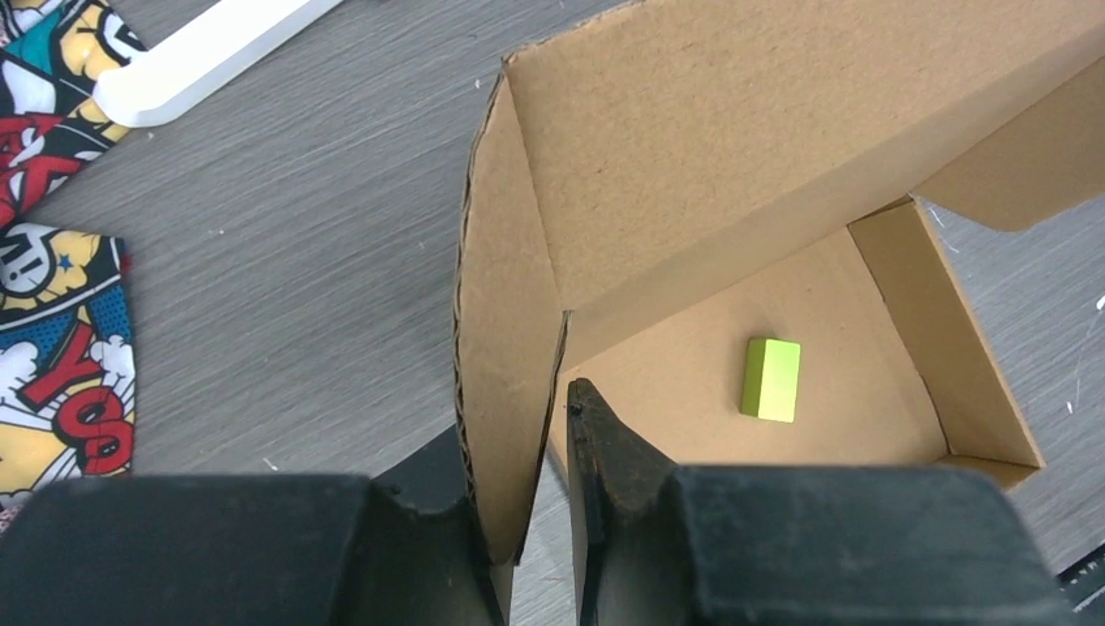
How should the box at <716, 137> be displaced, using the camera's left/right, up/down and forward/back directions, so that it sits where the green block at <769, 397> is? In centimeters, please.
Answer: Right: 10.5 centimeters, down: 8.5 centimeters and forward: 24.6 centimeters.
In terms of the image's left and right, which way does the box at <716, 137> go to reach the white bar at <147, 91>?
Answer: Left.
The green block at <769, 397> remains still. In the picture, must the white bar travel down or up to get to it?
Answer: Down.
